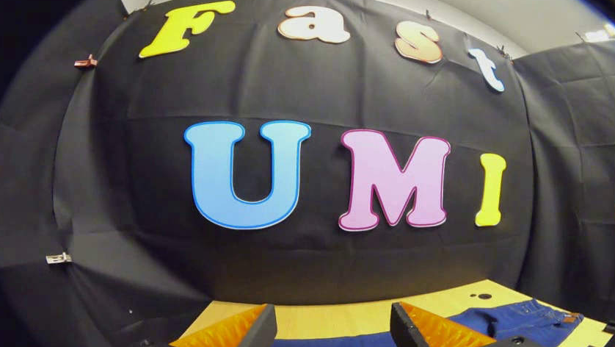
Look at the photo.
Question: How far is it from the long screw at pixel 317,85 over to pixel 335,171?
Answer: No long screw in view, so I can't say.

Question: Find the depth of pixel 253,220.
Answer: Roughly 61.5 cm

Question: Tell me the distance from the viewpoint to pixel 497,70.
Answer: Roughly 77.0 cm

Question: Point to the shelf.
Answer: I can't answer that: there isn't a shelf in the photo.

